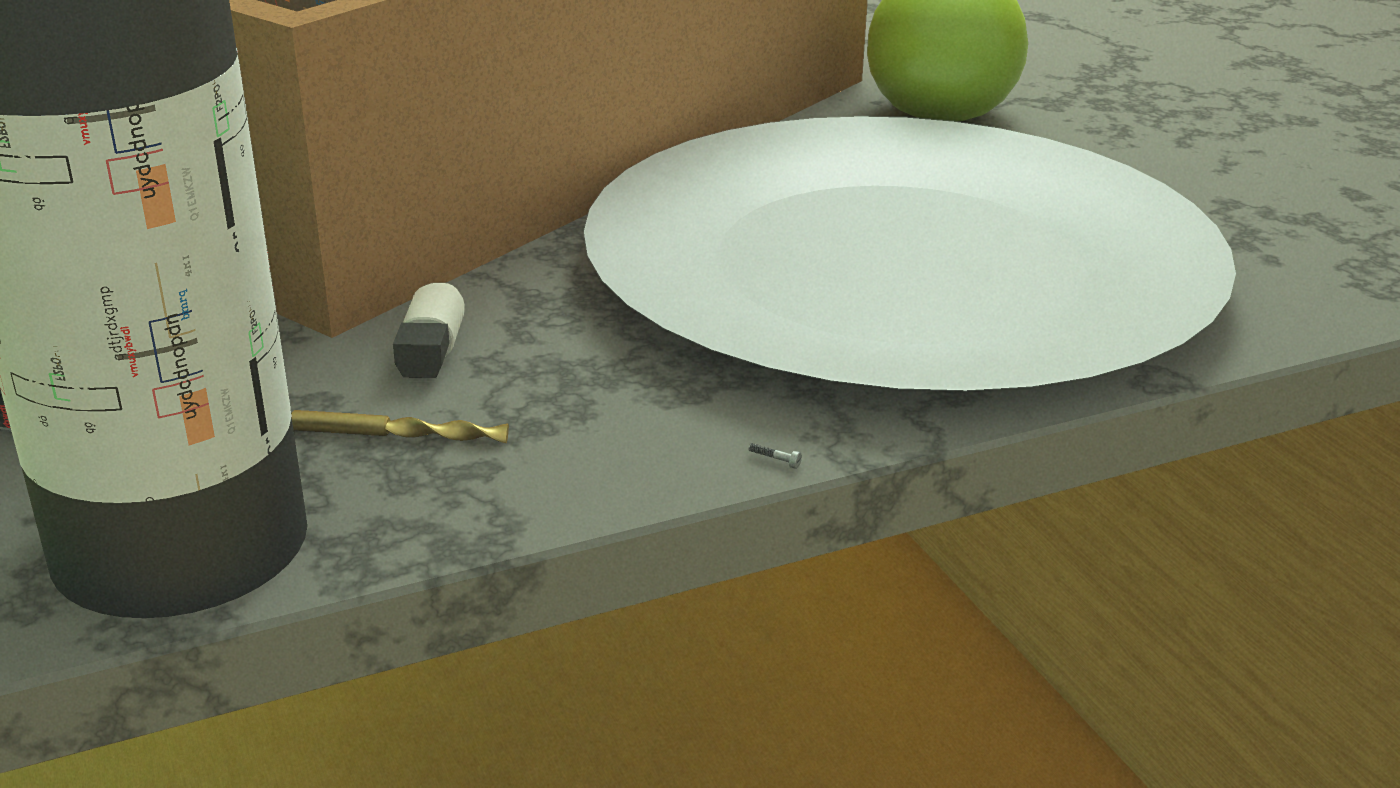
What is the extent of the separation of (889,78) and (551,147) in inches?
7.95

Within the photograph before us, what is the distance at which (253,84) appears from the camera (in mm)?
540

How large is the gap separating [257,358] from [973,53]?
43.5 centimetres

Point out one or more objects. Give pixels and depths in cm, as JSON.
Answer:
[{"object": "bolt", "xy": [778, 455], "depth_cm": 50.0}, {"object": "plate", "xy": [909, 253], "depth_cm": 63.5}]

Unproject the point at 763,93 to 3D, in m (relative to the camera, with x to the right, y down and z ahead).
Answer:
(0.032, -0.151, 0.760)

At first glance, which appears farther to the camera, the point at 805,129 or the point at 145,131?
the point at 805,129

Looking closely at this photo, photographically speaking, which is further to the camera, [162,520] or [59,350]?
[162,520]

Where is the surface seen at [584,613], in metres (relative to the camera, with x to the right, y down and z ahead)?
(-0.036, 0.069, 0.476)

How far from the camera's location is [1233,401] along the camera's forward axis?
0.56 metres

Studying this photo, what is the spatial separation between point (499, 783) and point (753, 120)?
907 millimetres

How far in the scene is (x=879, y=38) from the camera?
29.69 inches

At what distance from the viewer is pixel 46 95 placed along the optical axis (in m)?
0.35

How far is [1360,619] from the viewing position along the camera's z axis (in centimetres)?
116.9

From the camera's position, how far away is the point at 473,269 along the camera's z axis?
0.63 m

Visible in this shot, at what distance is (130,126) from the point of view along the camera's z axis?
0.36m

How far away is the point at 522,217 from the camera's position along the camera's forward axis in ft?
2.10

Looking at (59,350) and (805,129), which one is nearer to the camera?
(59,350)

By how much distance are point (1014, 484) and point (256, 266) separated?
268 millimetres
